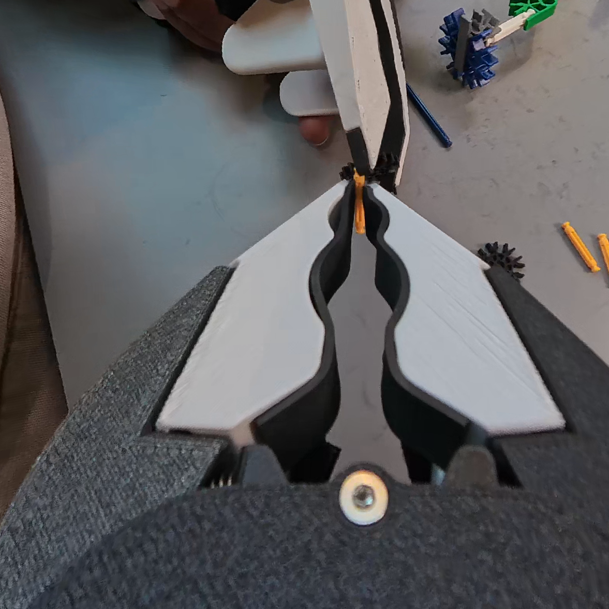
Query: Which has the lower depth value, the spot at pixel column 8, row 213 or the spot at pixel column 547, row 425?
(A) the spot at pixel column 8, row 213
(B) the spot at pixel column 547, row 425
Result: B
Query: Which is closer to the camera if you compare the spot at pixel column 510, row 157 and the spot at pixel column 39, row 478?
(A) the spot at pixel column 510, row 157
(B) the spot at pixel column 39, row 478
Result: B
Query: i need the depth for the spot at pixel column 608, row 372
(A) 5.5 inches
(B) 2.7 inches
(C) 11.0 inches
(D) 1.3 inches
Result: B
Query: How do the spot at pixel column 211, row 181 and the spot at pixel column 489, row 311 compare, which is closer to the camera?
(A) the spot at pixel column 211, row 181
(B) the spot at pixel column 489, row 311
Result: B
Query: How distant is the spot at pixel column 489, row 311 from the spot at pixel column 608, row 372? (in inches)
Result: 0.9 inches
